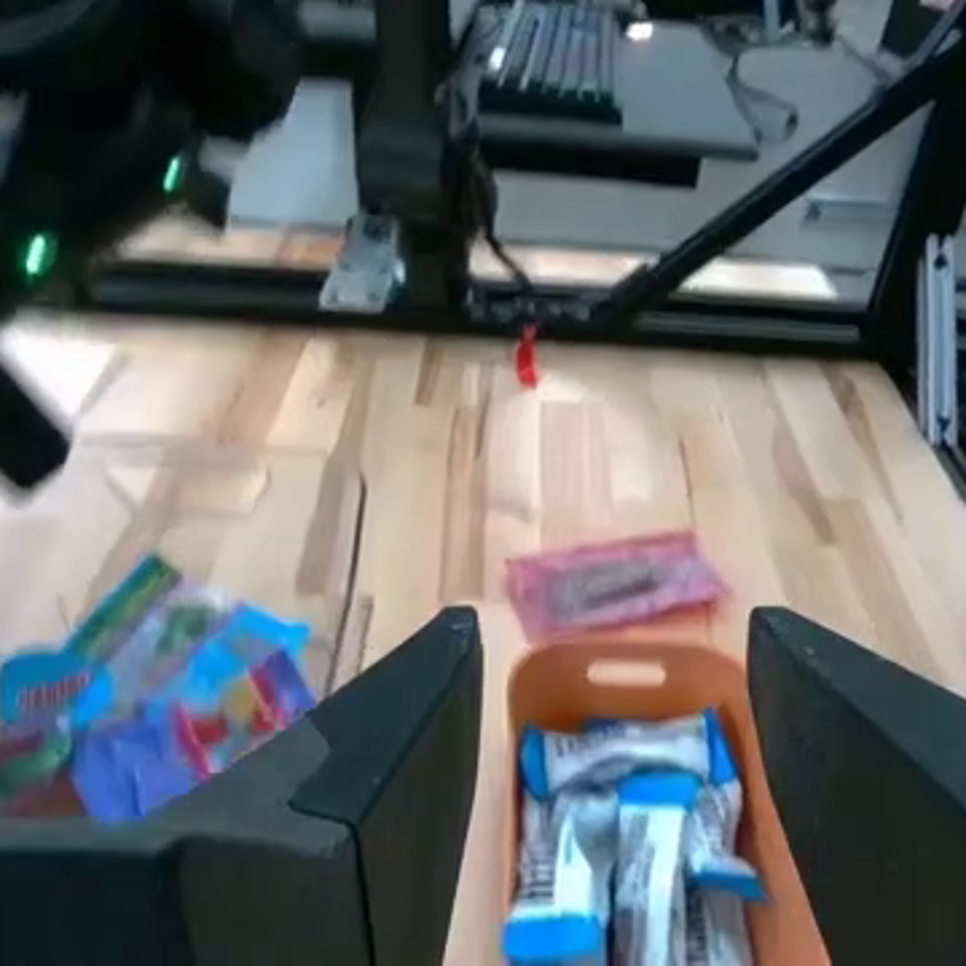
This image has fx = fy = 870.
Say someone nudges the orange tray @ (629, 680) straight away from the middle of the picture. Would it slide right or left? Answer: right
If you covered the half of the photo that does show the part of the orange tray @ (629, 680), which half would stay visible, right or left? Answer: left
